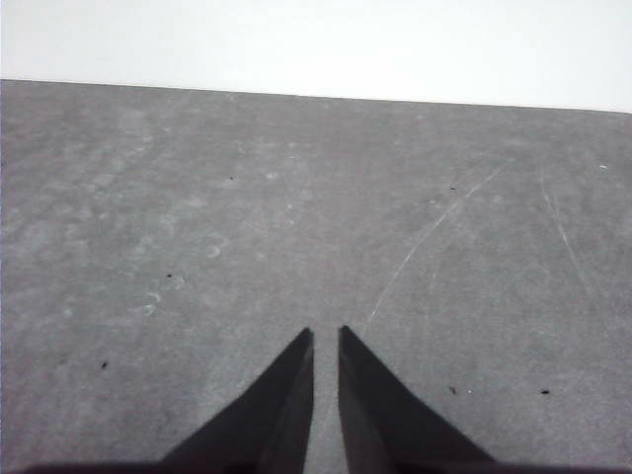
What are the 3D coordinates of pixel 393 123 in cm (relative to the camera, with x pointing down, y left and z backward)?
(-15.5, -9.6, -61.7)

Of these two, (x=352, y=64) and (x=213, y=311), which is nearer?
(x=213, y=311)

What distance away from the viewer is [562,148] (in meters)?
0.58

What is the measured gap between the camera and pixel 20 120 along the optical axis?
1.771 feet

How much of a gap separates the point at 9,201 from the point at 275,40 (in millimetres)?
409

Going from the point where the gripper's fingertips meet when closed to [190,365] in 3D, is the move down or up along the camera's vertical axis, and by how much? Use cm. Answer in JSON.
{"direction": "down", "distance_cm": 4.5}

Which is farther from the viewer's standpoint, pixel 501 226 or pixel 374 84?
pixel 374 84

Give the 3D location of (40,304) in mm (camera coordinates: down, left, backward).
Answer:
(44, 181, -287)

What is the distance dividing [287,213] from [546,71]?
49.5 cm

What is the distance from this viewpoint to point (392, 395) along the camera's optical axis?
8.5 cm

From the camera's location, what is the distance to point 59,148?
1.583 feet

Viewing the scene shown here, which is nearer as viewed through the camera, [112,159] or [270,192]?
[270,192]

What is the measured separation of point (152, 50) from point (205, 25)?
0.09 meters

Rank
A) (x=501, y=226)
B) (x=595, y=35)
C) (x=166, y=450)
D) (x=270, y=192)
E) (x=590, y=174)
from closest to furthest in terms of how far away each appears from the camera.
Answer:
(x=166, y=450), (x=501, y=226), (x=270, y=192), (x=590, y=174), (x=595, y=35)

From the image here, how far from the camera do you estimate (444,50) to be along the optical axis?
64.4 centimetres

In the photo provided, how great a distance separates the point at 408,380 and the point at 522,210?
25.1 cm

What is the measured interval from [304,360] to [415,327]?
20.5cm

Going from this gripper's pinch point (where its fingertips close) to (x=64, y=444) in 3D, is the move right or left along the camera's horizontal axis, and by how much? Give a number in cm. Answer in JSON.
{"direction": "left", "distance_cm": 12.4}

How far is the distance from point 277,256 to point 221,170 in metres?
0.16

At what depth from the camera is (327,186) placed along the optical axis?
0.45 meters

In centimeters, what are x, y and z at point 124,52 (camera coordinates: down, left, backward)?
(-26.6, 28.9, -65.0)

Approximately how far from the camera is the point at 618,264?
14.47 inches

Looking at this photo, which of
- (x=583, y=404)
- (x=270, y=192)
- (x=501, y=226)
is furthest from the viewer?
(x=270, y=192)

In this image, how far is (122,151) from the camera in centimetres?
48.6

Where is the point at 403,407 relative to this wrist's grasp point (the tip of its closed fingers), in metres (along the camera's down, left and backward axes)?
(0.001, -0.013, 0.042)

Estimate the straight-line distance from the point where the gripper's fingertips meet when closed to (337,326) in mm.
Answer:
169

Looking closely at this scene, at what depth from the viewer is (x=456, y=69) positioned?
0.66 m
